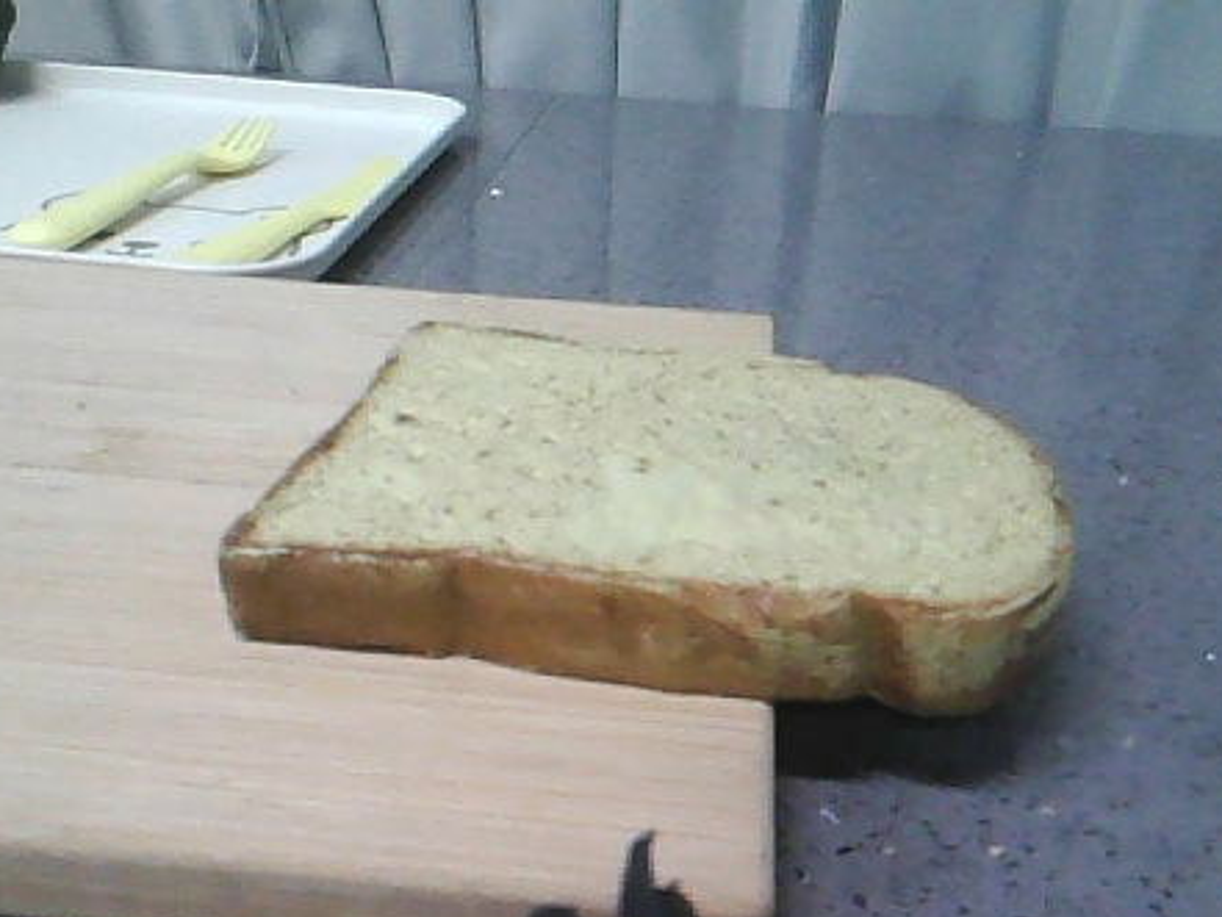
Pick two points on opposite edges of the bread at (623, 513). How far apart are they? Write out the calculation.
True size ≈ 14.0 cm
Opposite edges: (282, 480), (1071, 557)
Size in pixels = √((1071 - 282)² + (557 - 480)²) = 793 px
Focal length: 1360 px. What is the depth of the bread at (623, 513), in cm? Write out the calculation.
Distance = focal length · true size / size in pixels = 1360 · 14.0 / 793 = 24.0 cm
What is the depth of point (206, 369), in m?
0.34
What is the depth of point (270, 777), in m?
0.21
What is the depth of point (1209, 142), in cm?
67.8
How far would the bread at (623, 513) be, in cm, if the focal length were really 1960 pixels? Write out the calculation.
Distance = focal length · true size / size in pixels = 1960 · 14.0 / 793 = 34.6 cm
